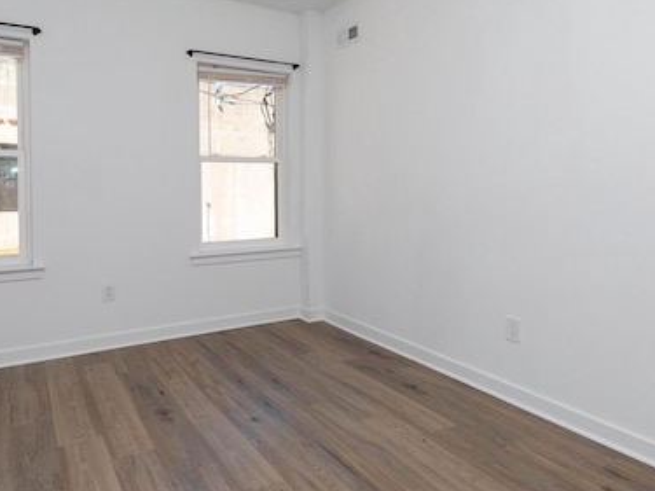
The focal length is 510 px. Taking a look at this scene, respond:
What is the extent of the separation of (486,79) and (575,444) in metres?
1.87

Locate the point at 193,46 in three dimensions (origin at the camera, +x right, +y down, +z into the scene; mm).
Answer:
(-1027, -1520, 3678)

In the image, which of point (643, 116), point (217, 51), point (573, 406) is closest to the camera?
point (643, 116)

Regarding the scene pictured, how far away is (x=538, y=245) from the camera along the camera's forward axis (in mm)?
2663

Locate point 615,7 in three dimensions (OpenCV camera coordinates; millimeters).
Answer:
(1268, -1056, 2232)

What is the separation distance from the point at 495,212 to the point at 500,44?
0.91 metres

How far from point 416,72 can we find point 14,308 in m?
3.03

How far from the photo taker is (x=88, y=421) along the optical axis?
2527 mm

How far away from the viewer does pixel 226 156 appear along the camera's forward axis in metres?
4.04

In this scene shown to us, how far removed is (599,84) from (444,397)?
1.77 meters

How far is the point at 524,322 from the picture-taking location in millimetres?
2777

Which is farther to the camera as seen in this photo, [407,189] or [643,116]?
[407,189]

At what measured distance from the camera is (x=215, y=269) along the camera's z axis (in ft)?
13.1

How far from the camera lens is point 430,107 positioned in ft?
10.5

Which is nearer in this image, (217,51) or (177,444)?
(177,444)

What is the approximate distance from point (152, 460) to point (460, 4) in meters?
2.88

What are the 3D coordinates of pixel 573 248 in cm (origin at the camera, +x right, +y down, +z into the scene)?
(117, 0, 251)

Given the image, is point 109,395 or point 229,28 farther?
point 229,28

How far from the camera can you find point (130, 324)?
12.0 ft

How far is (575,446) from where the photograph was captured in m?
2.44

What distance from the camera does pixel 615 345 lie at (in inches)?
94.7

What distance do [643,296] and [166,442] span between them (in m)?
2.19

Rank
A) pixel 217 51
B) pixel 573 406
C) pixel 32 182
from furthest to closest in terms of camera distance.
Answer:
pixel 217 51 → pixel 32 182 → pixel 573 406
